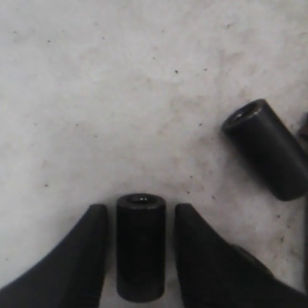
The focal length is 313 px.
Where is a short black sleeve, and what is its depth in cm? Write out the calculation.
Position in the image: (141, 257)
Edges: (116, 247), (165, 247)
Size in the image = 165 - 116 = 49 px
True size ≈ 1.7 cm
Distance from the camera = focal length * true size / size in the image = 313 * 1.7 / 49 = 10.9 cm
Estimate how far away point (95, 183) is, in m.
0.120
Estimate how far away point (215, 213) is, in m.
0.123
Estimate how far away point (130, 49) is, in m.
0.115
